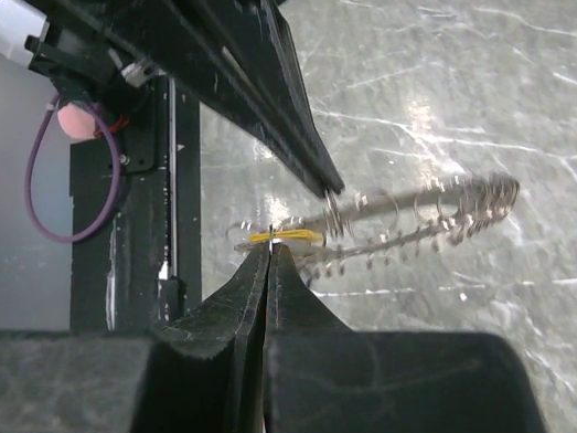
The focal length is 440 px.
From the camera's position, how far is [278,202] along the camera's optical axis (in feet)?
1.477

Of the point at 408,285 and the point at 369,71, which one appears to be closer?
the point at 408,285

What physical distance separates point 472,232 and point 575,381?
0.146 metres

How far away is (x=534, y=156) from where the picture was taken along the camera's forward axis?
401mm

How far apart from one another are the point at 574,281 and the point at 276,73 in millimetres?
364

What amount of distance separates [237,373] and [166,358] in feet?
0.052

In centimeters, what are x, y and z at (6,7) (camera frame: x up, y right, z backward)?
(17.0, -23.0, -34.2)

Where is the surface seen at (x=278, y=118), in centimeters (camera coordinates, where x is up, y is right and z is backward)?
(3.3, -0.3, -14.3)

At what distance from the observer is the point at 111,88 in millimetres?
448

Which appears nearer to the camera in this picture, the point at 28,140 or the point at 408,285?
the point at 408,285

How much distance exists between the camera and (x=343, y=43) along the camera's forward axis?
1.517 feet

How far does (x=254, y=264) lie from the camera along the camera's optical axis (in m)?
0.122

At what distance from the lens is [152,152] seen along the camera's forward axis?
484 mm

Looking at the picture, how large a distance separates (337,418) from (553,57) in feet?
1.593

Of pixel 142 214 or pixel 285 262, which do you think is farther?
pixel 142 214

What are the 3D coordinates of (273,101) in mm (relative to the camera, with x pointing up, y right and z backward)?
(37, -5, -139)

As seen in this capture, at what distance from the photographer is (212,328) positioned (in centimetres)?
7.9

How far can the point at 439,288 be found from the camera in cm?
40.2

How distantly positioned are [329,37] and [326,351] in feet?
1.583

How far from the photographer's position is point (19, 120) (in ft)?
1.782

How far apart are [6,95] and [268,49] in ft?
1.865

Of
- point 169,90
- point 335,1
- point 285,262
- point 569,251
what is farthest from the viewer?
point 169,90

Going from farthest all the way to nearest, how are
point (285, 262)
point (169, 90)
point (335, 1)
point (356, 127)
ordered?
point (169, 90)
point (335, 1)
point (356, 127)
point (285, 262)
